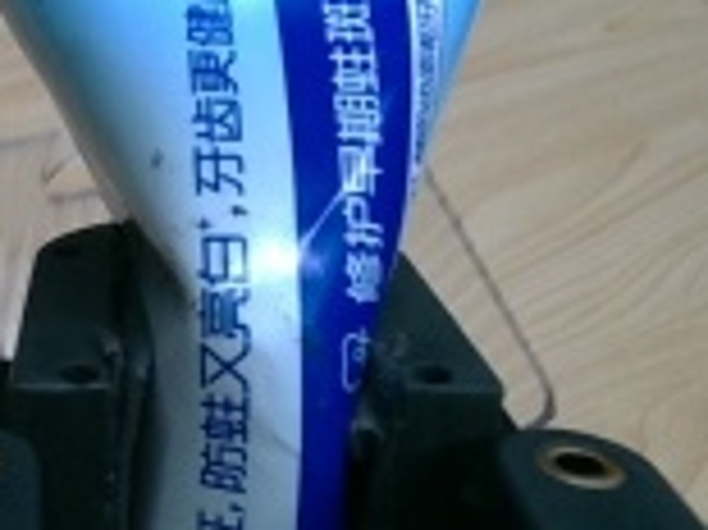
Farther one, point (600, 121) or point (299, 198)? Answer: Point (600, 121)
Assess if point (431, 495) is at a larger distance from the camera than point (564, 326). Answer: No
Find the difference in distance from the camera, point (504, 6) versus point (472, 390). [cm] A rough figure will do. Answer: 41 centimetres
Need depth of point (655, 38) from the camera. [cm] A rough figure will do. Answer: 52 centimetres
